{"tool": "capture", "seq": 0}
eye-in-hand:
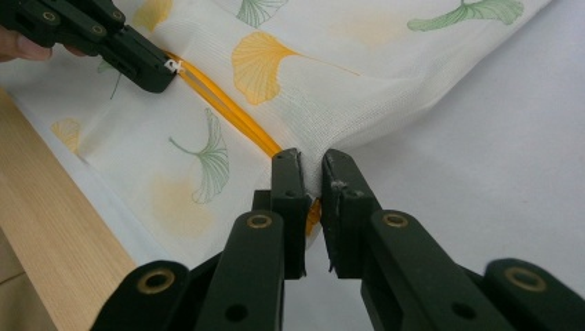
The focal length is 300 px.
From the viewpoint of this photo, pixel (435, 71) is 15.2 cm away.
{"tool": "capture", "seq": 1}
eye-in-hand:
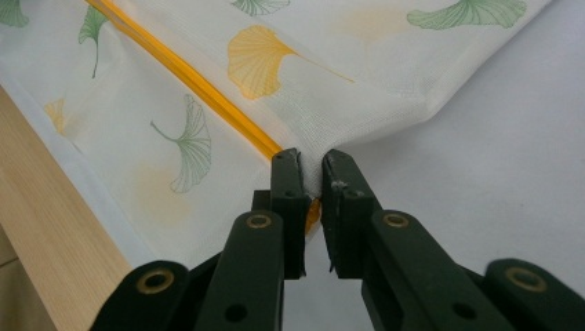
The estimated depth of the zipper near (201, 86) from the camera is 16.5 cm.
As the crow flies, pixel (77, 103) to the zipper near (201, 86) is 13.0 cm.
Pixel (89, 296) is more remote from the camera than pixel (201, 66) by 3.1 cm.
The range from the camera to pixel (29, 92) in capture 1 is 24.7 cm.
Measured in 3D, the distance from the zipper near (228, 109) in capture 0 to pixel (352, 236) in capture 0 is 12.1 cm.
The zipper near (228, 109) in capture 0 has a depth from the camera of 17.5 cm.
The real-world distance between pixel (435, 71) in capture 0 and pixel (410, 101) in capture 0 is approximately 3.3 cm.
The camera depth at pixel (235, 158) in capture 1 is 16.9 cm.
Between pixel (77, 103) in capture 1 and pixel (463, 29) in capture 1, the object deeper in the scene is pixel (77, 103) in capture 1.
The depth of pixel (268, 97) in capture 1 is 14.2 cm.
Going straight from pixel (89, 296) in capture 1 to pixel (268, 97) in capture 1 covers 18.1 cm.
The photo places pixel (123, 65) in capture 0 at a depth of 19.4 cm.
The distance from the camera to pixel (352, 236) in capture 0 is 7.9 cm.
